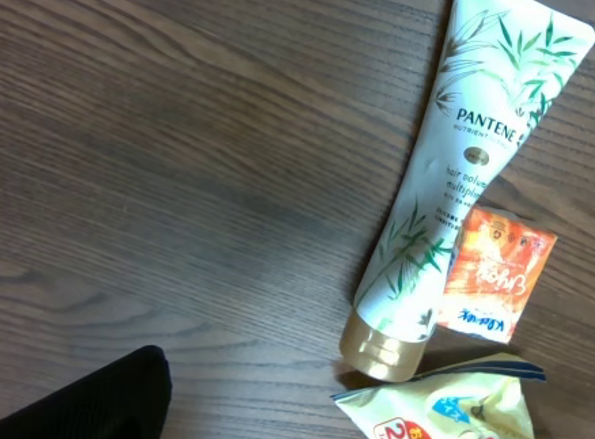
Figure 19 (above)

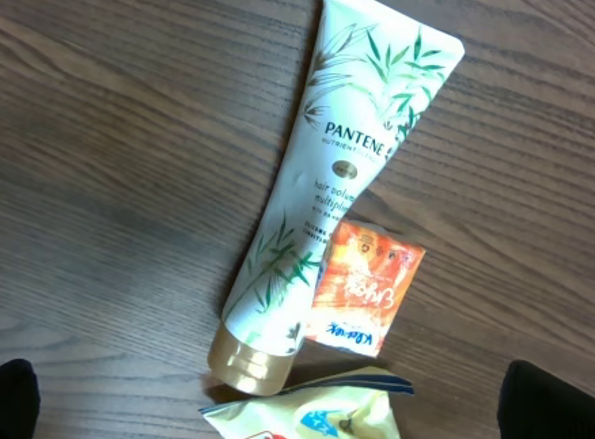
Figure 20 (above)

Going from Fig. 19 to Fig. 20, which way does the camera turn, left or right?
right
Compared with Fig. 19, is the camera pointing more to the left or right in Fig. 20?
right
